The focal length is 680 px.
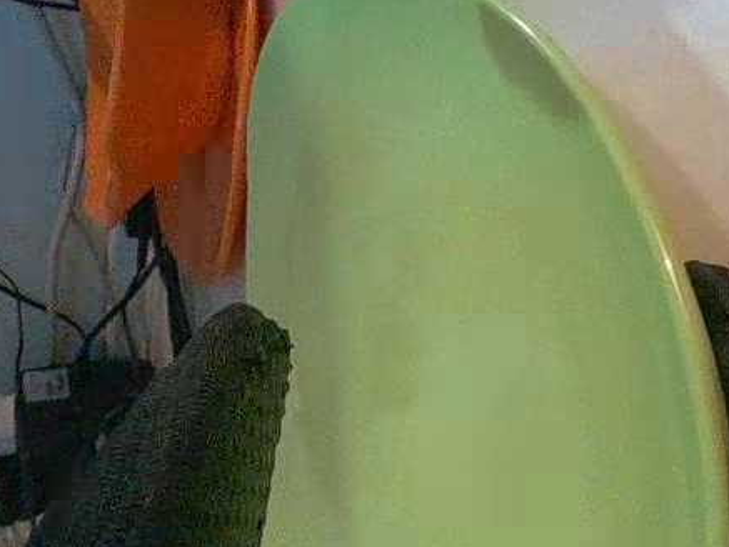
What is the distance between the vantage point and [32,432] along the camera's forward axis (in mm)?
536

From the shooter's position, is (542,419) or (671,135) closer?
(671,135)

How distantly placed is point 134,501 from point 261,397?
0.027 m

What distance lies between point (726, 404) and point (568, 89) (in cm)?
5.4

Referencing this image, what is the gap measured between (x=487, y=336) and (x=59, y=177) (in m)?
0.478

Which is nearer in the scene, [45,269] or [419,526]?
[419,526]

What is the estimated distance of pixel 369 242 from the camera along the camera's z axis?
0.189 metres

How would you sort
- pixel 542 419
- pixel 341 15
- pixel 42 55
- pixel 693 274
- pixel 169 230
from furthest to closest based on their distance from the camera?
pixel 42 55
pixel 169 230
pixel 341 15
pixel 542 419
pixel 693 274

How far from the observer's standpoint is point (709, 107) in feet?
0.310

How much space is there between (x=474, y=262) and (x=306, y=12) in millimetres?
90

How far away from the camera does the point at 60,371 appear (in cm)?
56.7

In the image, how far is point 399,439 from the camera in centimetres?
18.4

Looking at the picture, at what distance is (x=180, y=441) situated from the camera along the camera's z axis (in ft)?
0.232

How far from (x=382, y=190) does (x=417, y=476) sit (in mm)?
76

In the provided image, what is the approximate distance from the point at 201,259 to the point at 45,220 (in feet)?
0.871

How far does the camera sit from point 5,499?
537 millimetres

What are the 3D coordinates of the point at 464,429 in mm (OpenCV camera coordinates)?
(23, 37, 154)

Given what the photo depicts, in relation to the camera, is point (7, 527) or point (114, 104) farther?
point (7, 527)

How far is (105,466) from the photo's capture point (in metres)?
0.070

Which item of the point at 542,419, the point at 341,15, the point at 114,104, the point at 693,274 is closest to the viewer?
the point at 693,274

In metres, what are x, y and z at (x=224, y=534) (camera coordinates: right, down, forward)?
(-0.016, 0.029, 0.075)

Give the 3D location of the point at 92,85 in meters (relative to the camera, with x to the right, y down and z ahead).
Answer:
(-0.157, -0.108, 0.407)

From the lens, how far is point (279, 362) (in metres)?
0.099
